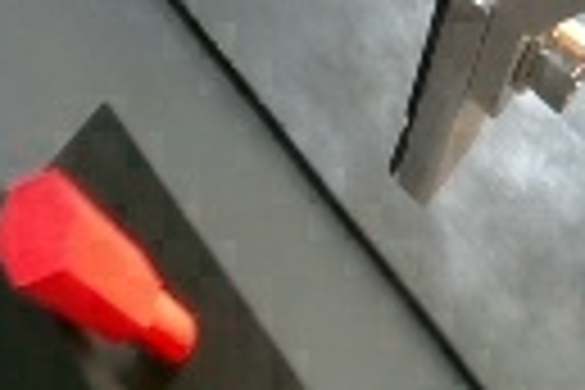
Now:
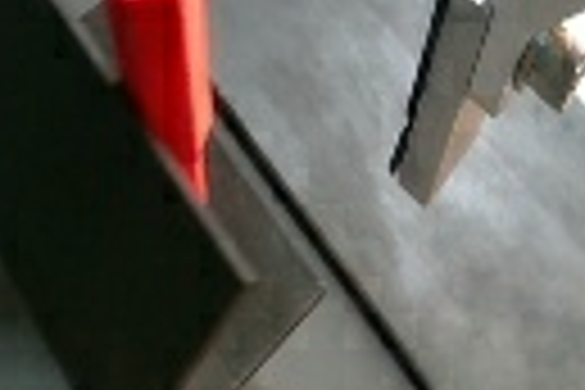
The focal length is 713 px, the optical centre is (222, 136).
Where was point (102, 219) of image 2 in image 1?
out of view
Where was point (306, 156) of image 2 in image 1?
[350, 153]
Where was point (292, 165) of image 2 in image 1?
[336, 165]
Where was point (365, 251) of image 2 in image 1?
[412, 248]
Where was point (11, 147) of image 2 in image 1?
out of view
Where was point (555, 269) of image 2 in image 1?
out of view
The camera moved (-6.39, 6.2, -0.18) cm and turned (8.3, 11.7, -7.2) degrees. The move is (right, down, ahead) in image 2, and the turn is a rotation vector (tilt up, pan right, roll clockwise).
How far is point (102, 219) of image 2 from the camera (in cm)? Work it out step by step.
Match in image 1: out of view, so can't triangulate
Depth ≈ 17.5 cm
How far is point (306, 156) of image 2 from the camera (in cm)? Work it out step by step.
Match in image 1: (350, 153)
Lens distortion: small
With the camera's turn undone = (350, 153) rotated by (-8.3, -11.7, 7.2) degrees = (194, 263)
Disparity in x = 194 − 306 = -112 px
Pixels from centre = 194 − 222 = -28 px
Depth = (focal length × move right − pixels from centre × move ahead) / disparity = (713 × (-6.39) − (-28) × (-0.18)) / (-112) = (-4556.07 − 5.04) / (-112) = -4561.11 / (-112) = 40.7 cm
